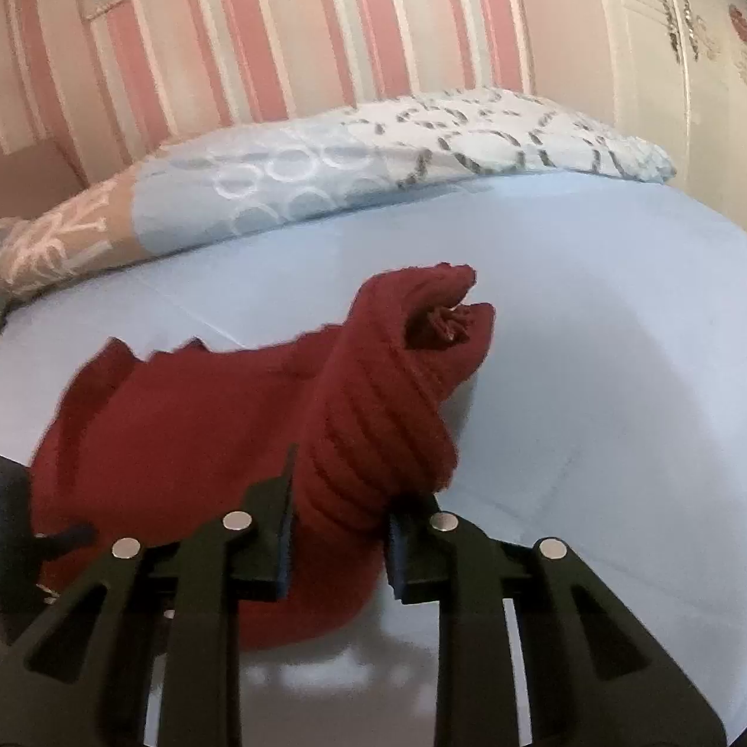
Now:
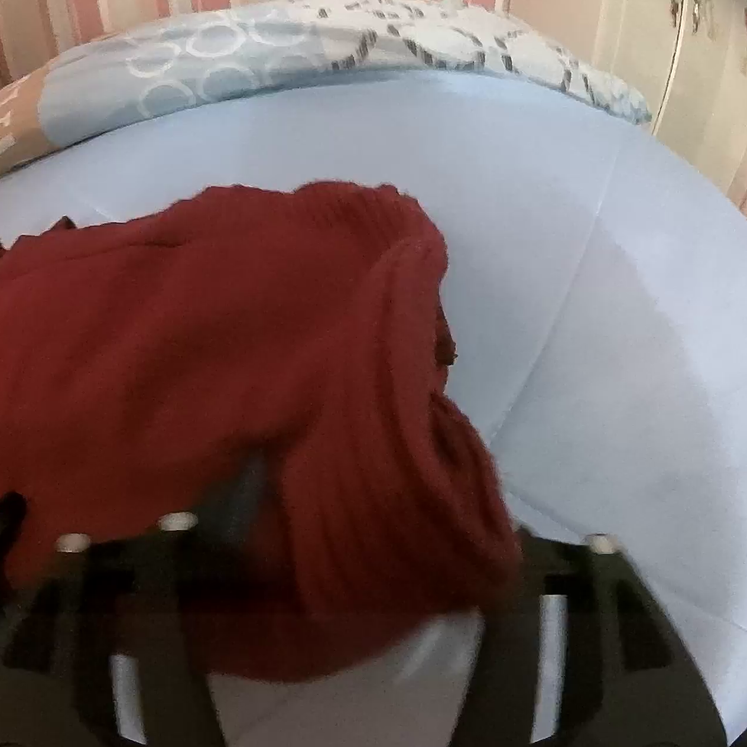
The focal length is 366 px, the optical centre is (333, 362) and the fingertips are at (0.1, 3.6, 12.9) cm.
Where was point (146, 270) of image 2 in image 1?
[281, 397]
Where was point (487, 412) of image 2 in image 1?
[532, 494]
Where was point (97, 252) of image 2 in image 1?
[233, 374]
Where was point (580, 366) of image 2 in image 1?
[605, 444]
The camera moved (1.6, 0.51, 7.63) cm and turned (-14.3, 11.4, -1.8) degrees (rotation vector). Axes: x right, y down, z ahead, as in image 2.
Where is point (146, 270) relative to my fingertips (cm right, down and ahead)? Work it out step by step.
In image 1: (281, 397)
Lens distortion: too large to triangulate
Estimated depth ≈ 16.4 cm
Right of the camera ≈ -9.5 cm
Down from the camera ≈ -4.6 cm
From the fingertips = (right, down, depth) − fingertips = (-9.5, -4.6, 16.4) − (0.1, 3.6, 12.9) = (-9.6, -8.2, 3.5) cm
Is that point where the fingertips would close? no
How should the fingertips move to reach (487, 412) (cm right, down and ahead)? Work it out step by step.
In image 1: (532, 494)
Lens distortion: too large to triangulate
Estimated depth ≈ 14.9 cm
Right of the camera ≈ 6.7 cm
Down from the camera ≈ 2.2 cm
From the fingertips = (right, down, depth) − fingertips = (6.7, 2.2, 14.9) − (0.1, 3.6, 12.9) = (6.6, -1.4, 2.0) cm
Is that point where the fingertips would close? no
